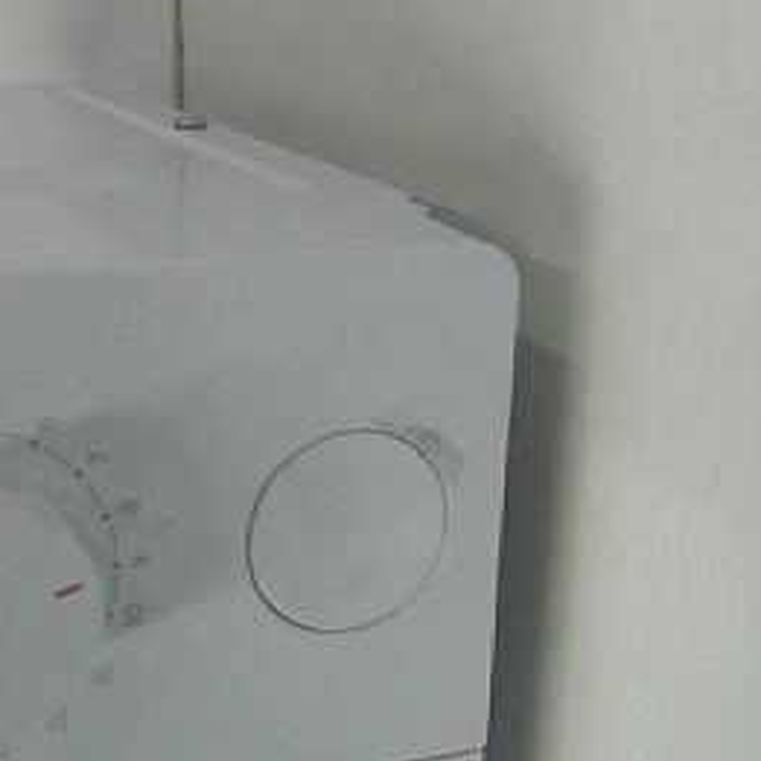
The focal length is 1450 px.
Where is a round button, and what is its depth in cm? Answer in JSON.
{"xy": [348, 532], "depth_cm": 23.5}
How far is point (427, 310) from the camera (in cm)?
22.9
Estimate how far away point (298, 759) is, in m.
0.247
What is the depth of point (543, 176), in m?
0.255
